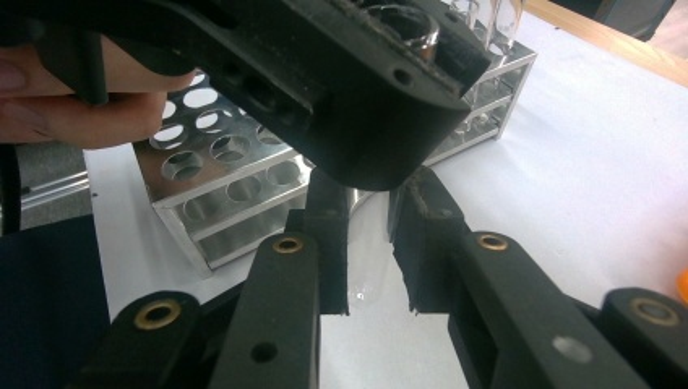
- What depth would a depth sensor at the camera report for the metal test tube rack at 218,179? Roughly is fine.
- 16 centimeters
